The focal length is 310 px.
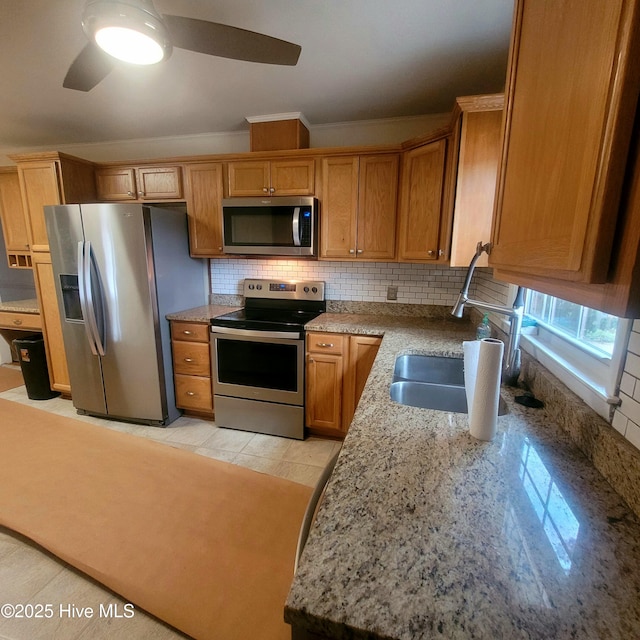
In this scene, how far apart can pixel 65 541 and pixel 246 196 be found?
2.43m

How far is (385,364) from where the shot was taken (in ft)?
5.01

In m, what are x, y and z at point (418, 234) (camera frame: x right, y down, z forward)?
(0.70, -0.61, 2.20)

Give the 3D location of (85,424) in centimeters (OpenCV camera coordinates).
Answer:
(-193, 86, 253)

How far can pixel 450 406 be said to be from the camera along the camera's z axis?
1.47 m

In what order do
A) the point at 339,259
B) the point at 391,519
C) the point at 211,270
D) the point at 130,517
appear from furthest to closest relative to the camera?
the point at 211,270
the point at 339,259
the point at 130,517
the point at 391,519

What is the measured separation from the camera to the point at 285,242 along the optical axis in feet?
8.04

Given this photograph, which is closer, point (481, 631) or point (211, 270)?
point (481, 631)

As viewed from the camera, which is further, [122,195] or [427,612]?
[122,195]

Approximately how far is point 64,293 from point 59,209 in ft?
2.20

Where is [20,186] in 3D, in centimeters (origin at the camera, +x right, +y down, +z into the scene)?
(-270, -120, 277)

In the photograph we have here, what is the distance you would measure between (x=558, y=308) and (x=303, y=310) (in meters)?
1.95

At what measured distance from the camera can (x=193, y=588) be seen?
127cm

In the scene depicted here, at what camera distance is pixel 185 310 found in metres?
2.80

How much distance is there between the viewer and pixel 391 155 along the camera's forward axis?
2.28 metres

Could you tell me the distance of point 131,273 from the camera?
2.37 metres

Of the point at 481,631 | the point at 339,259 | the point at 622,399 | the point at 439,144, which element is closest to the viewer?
the point at 481,631

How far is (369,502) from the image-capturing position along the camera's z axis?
0.66 meters

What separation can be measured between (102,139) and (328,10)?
9.36ft

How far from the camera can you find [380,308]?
8.95ft

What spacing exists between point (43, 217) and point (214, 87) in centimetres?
200

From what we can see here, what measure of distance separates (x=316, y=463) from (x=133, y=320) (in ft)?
5.92

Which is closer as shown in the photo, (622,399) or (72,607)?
(622,399)
